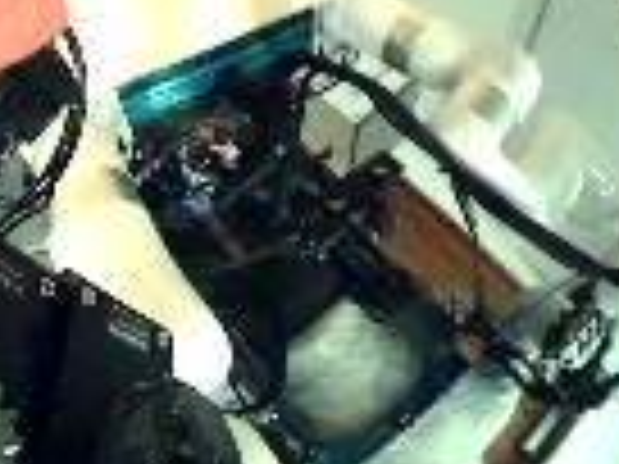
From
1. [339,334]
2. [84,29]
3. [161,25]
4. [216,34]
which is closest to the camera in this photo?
[84,29]

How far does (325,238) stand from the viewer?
35.9 centimetres

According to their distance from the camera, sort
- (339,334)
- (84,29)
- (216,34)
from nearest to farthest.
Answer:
(84,29)
(216,34)
(339,334)

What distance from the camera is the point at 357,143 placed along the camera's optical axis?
1.356 meters

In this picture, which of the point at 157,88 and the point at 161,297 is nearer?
the point at 161,297

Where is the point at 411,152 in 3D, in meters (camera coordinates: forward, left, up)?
(1.803, -0.527, 0.362)

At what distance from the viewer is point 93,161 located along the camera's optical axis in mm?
272

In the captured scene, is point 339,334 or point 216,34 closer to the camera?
point 216,34

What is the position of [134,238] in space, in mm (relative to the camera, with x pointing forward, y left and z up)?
(251, 128, -13)

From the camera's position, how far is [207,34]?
1.030ft

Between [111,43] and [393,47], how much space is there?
371 millimetres

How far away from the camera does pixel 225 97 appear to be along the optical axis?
1.565 feet

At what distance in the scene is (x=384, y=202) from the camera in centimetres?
37.7

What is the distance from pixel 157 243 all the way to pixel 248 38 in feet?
1.030

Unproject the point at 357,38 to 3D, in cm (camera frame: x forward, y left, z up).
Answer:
(47.0, -8.6, 27.0)

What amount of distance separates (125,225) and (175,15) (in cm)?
20.7

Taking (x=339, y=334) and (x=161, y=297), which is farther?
(x=339, y=334)

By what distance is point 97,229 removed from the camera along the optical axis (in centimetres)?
23.9

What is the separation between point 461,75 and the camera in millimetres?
406

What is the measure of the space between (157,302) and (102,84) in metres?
0.219

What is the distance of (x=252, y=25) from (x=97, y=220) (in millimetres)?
277

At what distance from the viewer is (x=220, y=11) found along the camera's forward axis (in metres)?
0.302

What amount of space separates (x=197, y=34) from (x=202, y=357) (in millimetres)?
299
